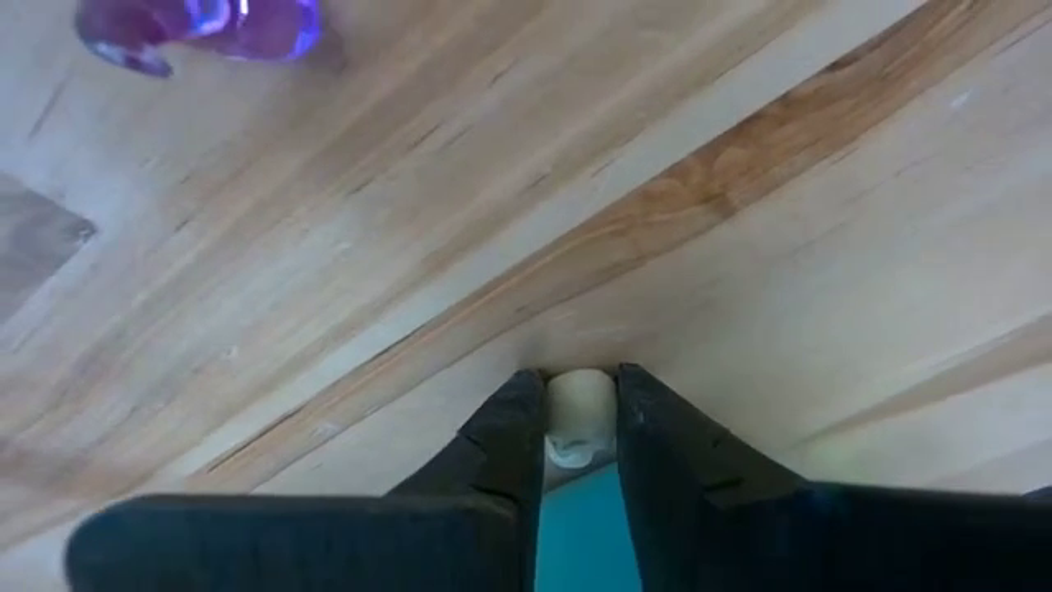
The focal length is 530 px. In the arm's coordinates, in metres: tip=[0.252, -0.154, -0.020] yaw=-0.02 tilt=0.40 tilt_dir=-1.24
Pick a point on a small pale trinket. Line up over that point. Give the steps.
Small pale trinket: pixel (574, 408)
Where the gripper would land: (578, 393)
Offset right in the image ≈ -0.002 m
Offset up in the image ≈ 0.005 m (as if seen from straight overhead; perspective puts the point's pixel below the landing spot)
Image right, in the arm's axes = (cos(yaw), sin(yaw)) = (cos(-0.02), sin(-0.02)) = (1.000, -0.020)
Image up, in the arm's axes = (-sin(yaw), cos(yaw)) = (0.020, 1.000)
Move = offset right × image right + offset up × image up = -0.002 × (1.000, -0.020) + 0.005 × (0.020, 1.000) = (-0.002, 0.005) m
Target = tip + move = (0.252, -0.154) + (-0.002, 0.005) = (0.250, -0.149) m
Length of the move = √((-0.002)² + 0.005²) = 0.005 m
Lined up already (within 0.02 m)? 0.005 < 0.02, so yes
